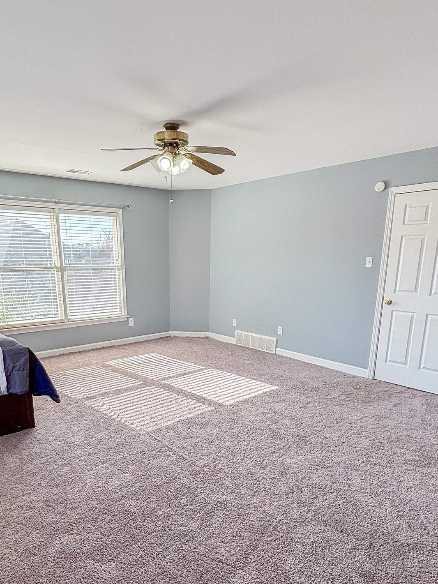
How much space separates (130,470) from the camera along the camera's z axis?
2.42 m

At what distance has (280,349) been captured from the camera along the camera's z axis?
558 centimetres

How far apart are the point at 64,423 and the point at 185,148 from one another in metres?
2.49

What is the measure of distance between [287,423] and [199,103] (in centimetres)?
256

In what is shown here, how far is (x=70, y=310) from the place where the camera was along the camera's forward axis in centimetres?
539

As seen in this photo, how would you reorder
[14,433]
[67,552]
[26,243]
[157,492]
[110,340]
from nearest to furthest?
1. [67,552]
2. [157,492]
3. [14,433]
4. [26,243]
5. [110,340]

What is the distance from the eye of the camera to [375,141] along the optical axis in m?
3.95

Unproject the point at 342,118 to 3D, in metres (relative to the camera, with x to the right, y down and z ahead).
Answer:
(0.90, -1.25, 3.25)

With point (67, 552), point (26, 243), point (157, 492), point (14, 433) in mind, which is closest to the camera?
point (67, 552)

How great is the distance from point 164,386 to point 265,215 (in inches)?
114

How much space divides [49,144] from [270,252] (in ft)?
10.3

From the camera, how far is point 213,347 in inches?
232

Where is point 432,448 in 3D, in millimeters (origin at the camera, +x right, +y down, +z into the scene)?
(1616, 1231, 2945)

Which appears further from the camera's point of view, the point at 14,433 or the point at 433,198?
the point at 433,198

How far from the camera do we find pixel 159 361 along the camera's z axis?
16.6ft

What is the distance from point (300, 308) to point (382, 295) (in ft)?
3.63

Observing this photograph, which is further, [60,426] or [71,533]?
[60,426]

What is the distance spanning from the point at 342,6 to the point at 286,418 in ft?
9.06

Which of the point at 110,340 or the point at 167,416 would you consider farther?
the point at 110,340

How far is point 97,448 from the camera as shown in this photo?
2.69m

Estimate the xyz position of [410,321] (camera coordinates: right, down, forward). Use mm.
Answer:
(2013, 376, 4297)

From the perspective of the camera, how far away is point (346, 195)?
4.83 m

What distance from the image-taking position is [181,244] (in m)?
6.53
